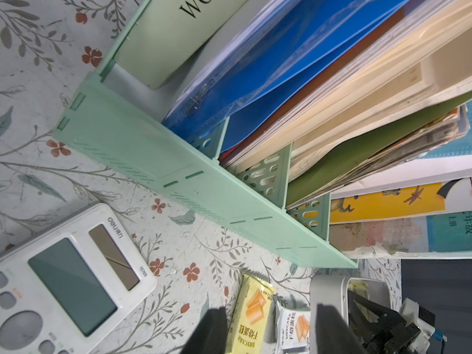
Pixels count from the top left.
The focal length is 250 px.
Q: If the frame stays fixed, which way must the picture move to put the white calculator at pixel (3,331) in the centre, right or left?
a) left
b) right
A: b)
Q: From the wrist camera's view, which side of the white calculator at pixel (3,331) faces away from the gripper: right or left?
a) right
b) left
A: b)
